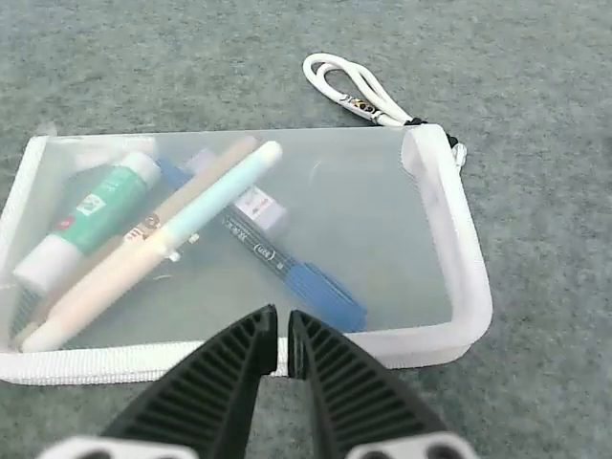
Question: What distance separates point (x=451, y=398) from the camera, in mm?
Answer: 200 millimeters

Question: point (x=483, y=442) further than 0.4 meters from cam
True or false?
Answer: false

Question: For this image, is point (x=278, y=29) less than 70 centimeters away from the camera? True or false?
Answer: true

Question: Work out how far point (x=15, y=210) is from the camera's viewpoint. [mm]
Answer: 205 millimeters

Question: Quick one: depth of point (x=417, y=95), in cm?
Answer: 30.7 centimeters

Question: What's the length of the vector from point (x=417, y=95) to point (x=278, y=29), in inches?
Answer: 4.8 inches

